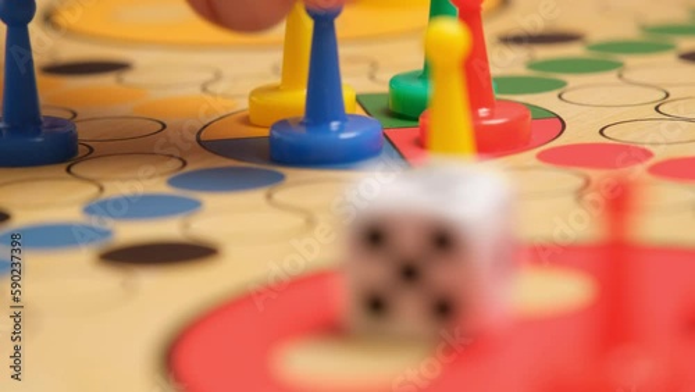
**Question:** What would you say the width of the white die is in mm?
**Answer:** 17 mm

**Question:** gripper aperture needed for the blue game piece at (325, 111) in mm?
**Answer:** 14 mm

**Question:** What is the distance between the camera and the white die in mm?
**Answer:** 176 mm

**Question:** Report the depth value at the blue game piece at (325, 111). Measure in mm.
**Answer:** 249 mm

